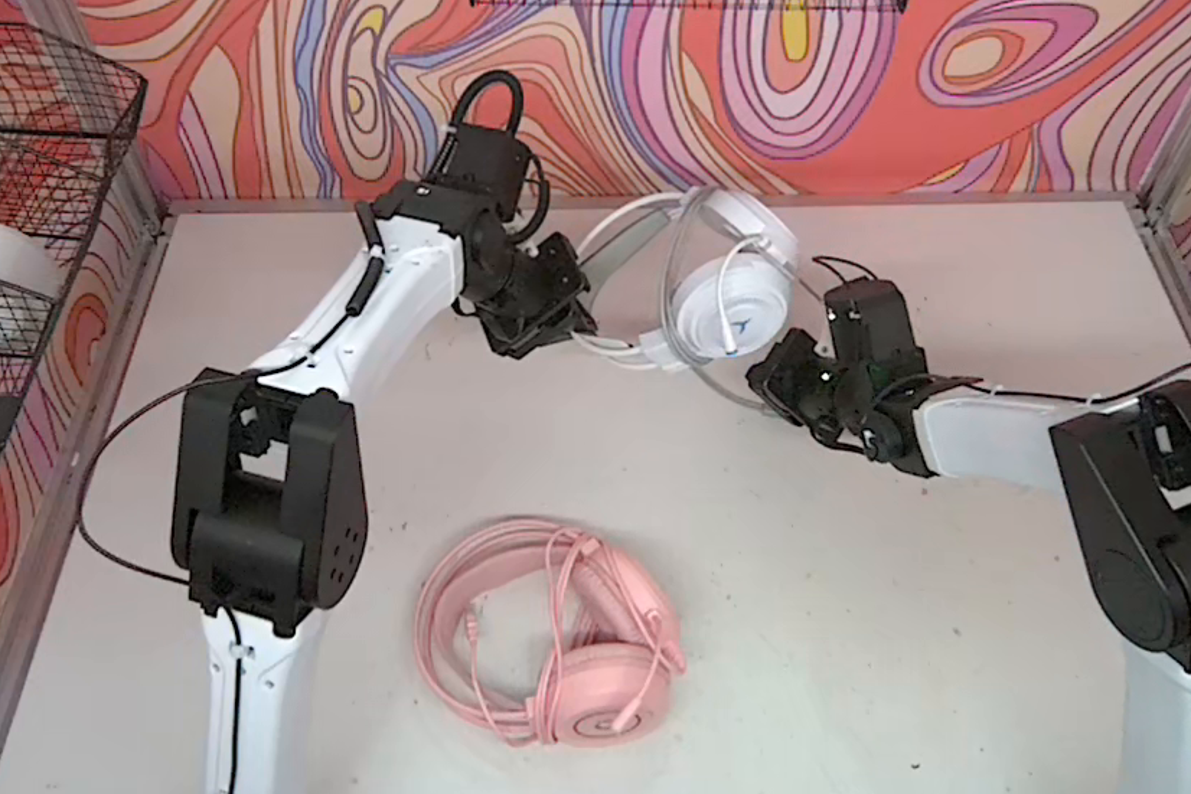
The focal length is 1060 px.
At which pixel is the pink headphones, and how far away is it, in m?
(616, 669), 0.794 m
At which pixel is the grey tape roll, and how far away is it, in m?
(10, 258), 0.751 m
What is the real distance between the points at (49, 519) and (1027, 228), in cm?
112.5
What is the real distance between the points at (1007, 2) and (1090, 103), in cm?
18.7
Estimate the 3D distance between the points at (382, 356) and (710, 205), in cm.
35.3
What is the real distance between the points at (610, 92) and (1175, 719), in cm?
81.9
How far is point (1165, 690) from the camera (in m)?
0.567
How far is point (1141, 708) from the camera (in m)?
0.608
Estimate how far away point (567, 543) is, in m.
0.894
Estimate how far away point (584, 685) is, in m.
0.788
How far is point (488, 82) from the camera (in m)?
0.846
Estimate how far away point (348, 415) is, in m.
0.566
